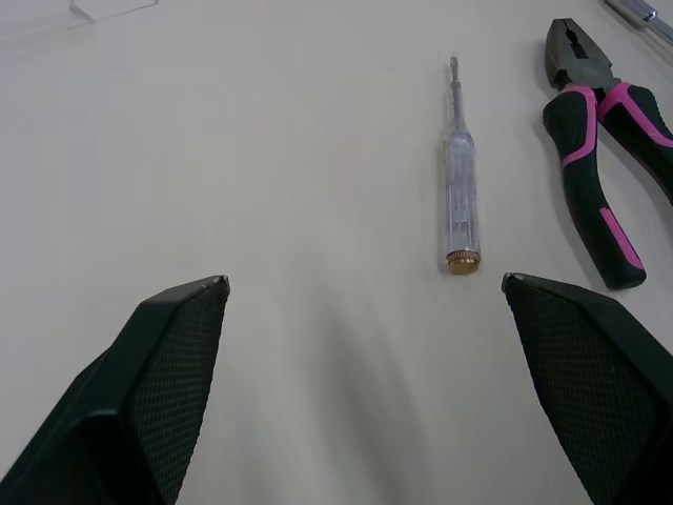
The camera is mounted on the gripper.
Estimate depth: the spot at <562, 31>. Report lengths in centimetres. Roughly is fine. Number only.
22

what's the real distance the spot at <371, 344> to the spot at <562, 31>
Report lengths in centimetres. Roughly is fine. Number only.
20

Is it the spot at <590, 175> or the spot at <421, 95> that's closer to the camera?
spot at <590, 175>

The spot at <551, 200> and the spot at <617, 36>: distance, in centimetres? Roughly is fine. Number only.
13

The spot at <551, 200> is less than 30 cm from camera, true? Reply YES or NO.
YES

Roughly how far is the spot at <590, 175> from the spot at <421, 95> in the actual scene, in centimetres? Roughly is fine. Number only.
10

What's the range from the camera to the spot at <506, 239>, in centimetres? Roughly is fine. Number only.
18

As seen in the photo, which lies farther from the camera: the spot at <617, 36> or the spot at <371, 344>?
spot at <617, 36>

